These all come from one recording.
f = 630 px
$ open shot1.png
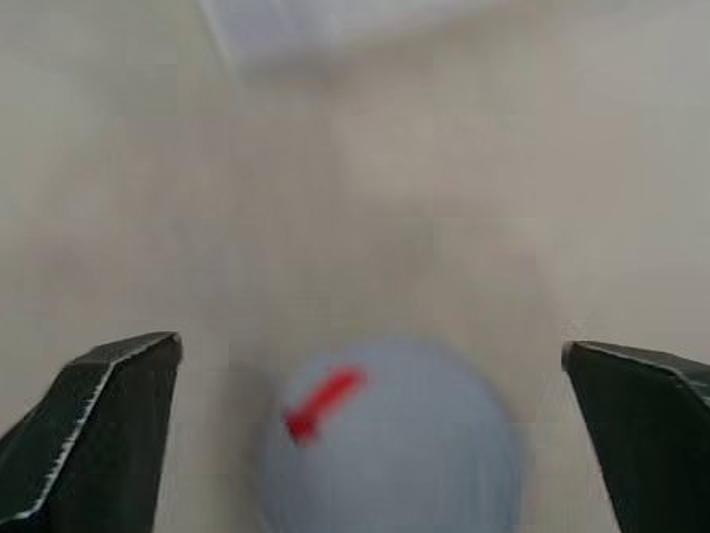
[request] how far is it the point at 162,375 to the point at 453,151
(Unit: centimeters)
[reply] 8.8 centimeters
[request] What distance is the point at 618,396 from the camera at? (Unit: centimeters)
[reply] 8.8 centimeters
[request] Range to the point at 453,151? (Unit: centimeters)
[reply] 14.8 centimeters
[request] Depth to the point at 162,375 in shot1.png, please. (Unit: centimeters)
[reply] 9.0 centimeters
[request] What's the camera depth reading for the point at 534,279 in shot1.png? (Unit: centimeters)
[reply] 13.3 centimeters
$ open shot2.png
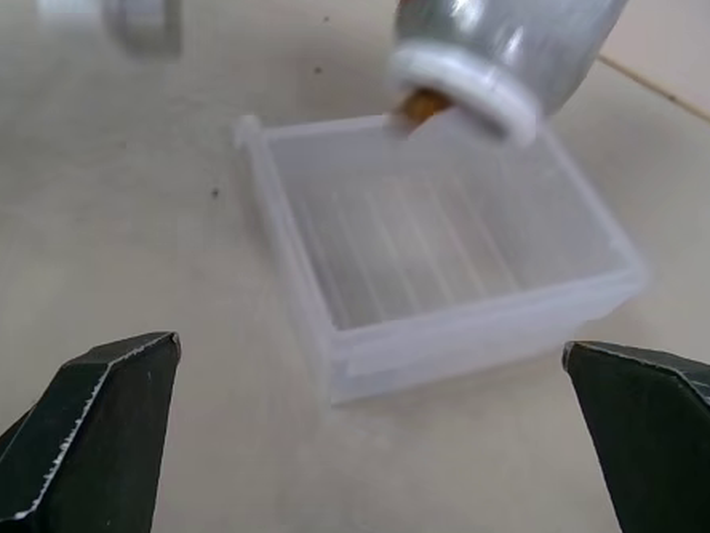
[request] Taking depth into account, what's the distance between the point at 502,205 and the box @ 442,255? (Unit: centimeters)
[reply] 3.7 centimeters
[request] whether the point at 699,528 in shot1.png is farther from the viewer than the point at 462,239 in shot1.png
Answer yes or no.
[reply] no
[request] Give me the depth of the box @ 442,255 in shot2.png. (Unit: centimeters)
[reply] 23.8 centimeters
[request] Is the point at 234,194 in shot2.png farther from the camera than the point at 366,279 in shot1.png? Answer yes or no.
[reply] yes
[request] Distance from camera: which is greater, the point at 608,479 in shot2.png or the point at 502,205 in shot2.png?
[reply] the point at 502,205 in shot2.png
